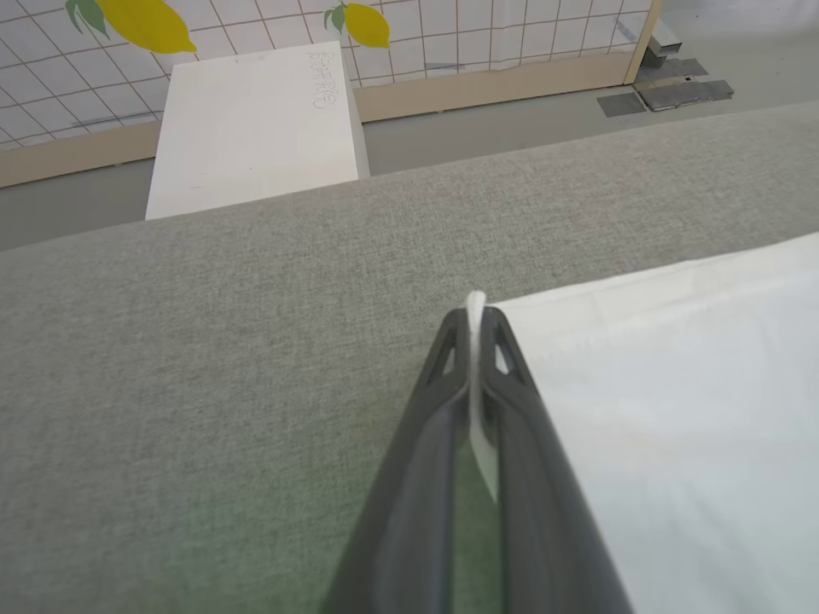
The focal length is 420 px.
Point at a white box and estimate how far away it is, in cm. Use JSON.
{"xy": [261, 126], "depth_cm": 47.6}
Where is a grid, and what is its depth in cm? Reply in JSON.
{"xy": [30, 82], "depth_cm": 49.5}
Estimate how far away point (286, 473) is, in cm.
9.9
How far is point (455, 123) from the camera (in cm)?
68.7
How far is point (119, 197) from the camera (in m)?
0.613
